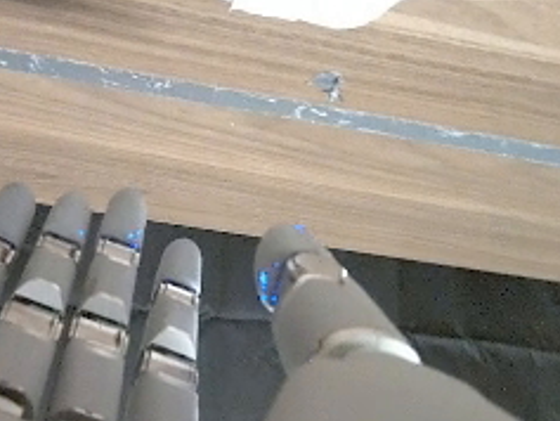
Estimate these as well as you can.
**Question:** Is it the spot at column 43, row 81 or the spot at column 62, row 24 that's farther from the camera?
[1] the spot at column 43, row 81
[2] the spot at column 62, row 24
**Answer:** [1] the spot at column 43, row 81

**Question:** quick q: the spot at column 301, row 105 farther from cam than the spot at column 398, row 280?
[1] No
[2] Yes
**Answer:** [1] No

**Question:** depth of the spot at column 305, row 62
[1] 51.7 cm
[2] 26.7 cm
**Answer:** [2] 26.7 cm

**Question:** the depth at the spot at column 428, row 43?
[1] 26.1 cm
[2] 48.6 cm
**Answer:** [1] 26.1 cm

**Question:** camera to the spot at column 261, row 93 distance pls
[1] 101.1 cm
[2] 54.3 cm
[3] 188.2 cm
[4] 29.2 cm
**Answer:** [4] 29.2 cm

